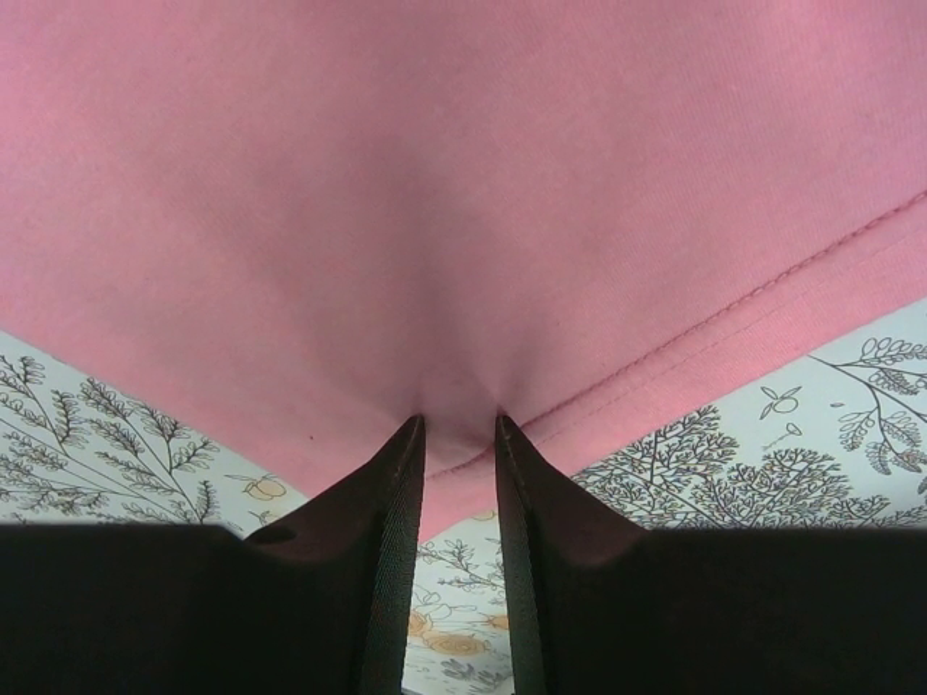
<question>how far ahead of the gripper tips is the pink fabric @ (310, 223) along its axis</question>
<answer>0.9 centimeters</answer>
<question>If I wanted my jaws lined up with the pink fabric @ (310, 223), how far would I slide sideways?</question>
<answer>left: 2.9 centimeters</answer>
